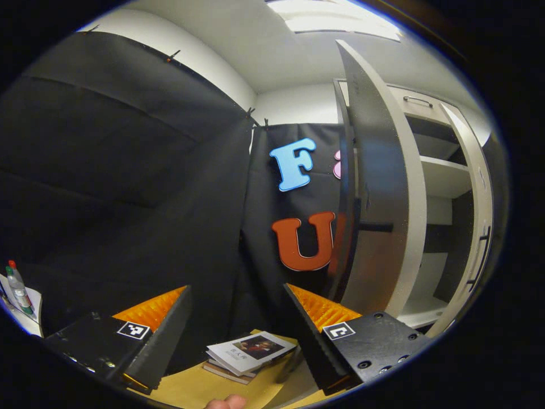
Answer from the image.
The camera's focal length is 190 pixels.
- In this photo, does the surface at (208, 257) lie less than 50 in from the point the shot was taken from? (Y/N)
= Y
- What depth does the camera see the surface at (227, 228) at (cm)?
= 78.8
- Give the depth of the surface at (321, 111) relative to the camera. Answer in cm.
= 152.1
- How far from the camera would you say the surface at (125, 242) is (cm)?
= 42.1
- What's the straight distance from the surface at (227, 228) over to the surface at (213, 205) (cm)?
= 14.1
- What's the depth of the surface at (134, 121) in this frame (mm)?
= 414
